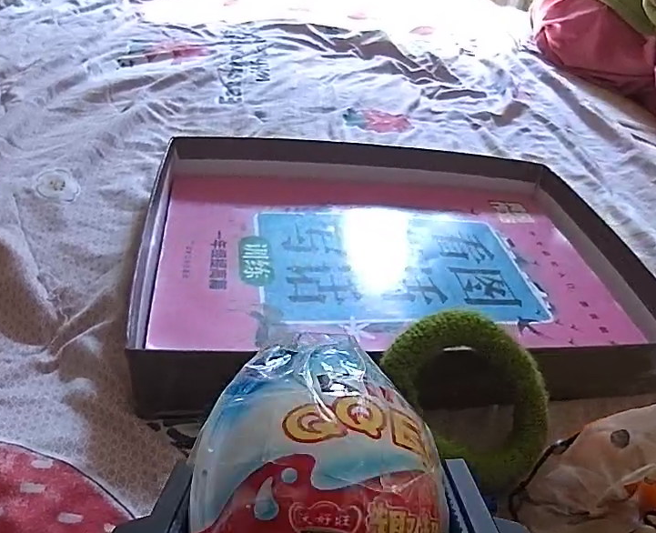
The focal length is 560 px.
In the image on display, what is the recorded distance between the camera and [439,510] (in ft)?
0.302

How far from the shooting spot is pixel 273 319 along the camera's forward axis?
0.280 m

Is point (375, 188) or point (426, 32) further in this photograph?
point (426, 32)

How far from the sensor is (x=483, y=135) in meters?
0.565

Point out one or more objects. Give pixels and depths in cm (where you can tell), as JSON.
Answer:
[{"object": "green fuzzy ring", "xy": [469, 387]}, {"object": "pink book", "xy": [389, 258], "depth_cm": 33.9}, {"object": "shallow dark box", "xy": [153, 241]}]

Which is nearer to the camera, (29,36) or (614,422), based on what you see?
(614,422)

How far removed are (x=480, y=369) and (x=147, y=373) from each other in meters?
0.143

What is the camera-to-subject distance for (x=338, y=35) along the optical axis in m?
0.753

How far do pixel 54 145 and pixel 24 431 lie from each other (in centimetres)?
26.8

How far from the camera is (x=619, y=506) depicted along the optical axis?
0.593 feet

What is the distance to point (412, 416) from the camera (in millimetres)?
106

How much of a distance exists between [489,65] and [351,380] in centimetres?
77.9

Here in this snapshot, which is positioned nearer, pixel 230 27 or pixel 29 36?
pixel 29 36

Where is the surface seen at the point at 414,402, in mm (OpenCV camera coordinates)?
(34, 52, 211)

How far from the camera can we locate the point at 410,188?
42.6 centimetres

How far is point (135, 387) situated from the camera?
0.714 ft

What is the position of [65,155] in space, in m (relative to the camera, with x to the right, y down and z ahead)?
(-0.193, -0.086, 0.379)

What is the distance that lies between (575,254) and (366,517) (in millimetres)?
343
